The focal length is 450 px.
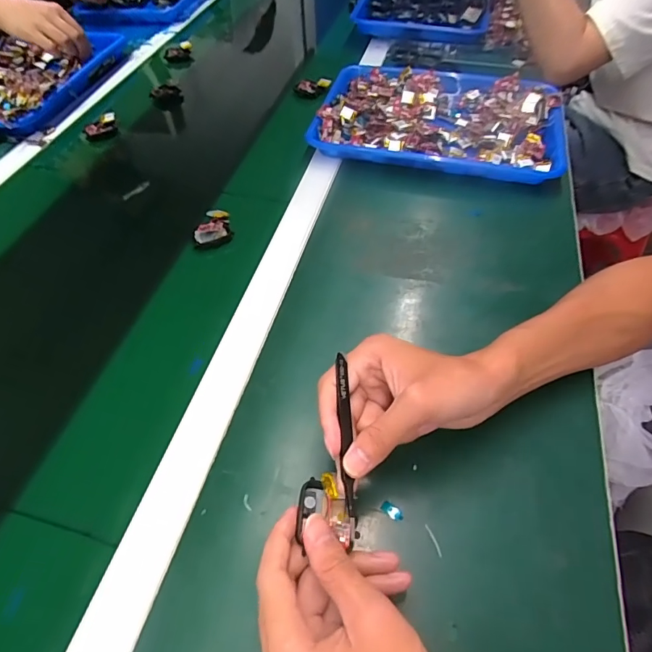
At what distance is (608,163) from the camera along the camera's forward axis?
0.877 m

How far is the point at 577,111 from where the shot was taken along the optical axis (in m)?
0.931

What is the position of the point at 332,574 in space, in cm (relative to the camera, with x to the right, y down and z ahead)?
(0.3, 14.0, 25.1)

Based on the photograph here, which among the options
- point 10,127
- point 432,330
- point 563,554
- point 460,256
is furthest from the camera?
point 10,127

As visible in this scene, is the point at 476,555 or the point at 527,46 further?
the point at 527,46

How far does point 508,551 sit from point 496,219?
1.187 ft

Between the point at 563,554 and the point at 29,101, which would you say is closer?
the point at 563,554

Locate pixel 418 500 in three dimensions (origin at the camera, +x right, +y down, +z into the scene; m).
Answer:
(0.069, 0.131, 0.333)

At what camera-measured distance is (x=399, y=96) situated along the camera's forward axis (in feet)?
2.155

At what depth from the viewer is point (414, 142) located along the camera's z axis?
0.582 metres

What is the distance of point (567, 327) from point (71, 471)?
41.0 centimetres

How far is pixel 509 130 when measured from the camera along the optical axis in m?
0.604

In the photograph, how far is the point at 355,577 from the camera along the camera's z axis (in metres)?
0.247

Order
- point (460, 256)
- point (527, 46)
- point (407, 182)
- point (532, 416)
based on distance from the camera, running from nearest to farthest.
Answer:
point (532, 416)
point (460, 256)
point (407, 182)
point (527, 46)

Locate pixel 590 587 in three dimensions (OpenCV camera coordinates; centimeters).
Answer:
(17.4, 17.3, 29.4)

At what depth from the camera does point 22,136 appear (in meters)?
0.667

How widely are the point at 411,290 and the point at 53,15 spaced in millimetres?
744

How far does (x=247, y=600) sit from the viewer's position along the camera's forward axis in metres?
0.300

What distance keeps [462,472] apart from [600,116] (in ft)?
2.853

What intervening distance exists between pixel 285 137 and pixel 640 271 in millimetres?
440

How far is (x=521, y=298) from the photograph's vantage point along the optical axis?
17.69 inches

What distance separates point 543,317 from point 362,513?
209 mm

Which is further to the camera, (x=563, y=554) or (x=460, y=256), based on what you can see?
(x=460, y=256)
